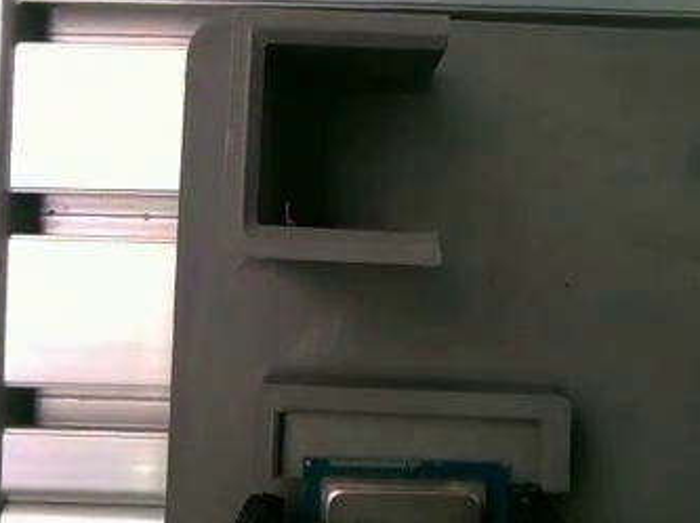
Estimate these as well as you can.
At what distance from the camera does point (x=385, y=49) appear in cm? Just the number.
13.0
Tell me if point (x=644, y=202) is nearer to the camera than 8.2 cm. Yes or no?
No.
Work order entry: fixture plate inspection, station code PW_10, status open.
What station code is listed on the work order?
The station code listed is PW_10.
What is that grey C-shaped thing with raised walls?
It is an open-sided pocket raised on a grey plate.
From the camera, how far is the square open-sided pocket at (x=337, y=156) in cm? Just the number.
16.4
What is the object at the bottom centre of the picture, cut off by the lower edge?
It looks like a computer processor, with a metal lid on a blue-green circuit board.
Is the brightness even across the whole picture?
No, the strips on the left are glaringly bright while the rest is rather dim.
